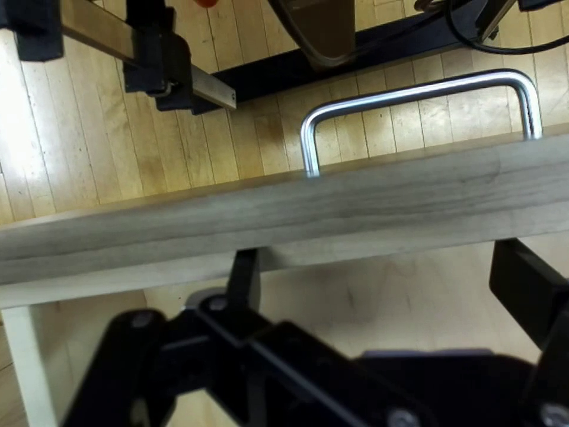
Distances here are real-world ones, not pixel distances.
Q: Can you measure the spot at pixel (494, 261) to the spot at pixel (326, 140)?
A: about 797mm
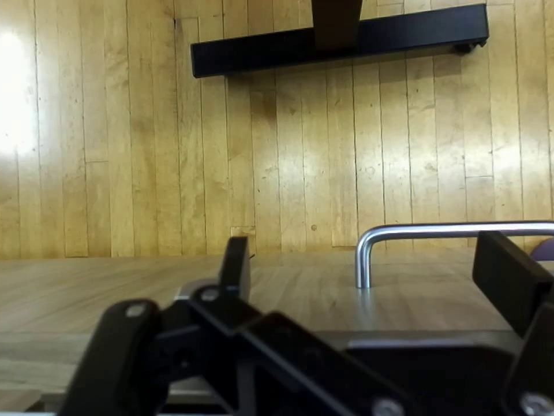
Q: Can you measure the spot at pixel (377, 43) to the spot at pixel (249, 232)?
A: about 486mm
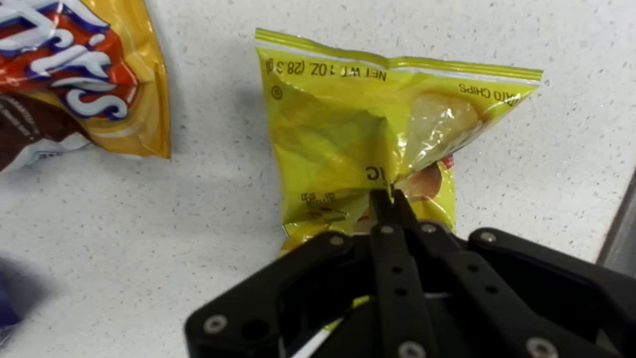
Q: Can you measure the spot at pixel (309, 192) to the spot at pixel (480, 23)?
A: about 126mm
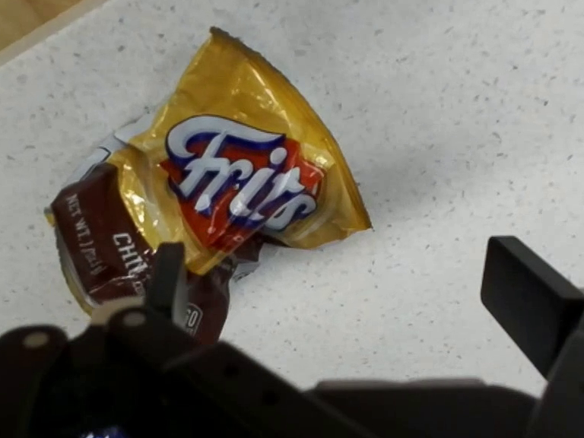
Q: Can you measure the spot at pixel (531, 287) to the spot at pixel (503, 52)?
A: about 125mm
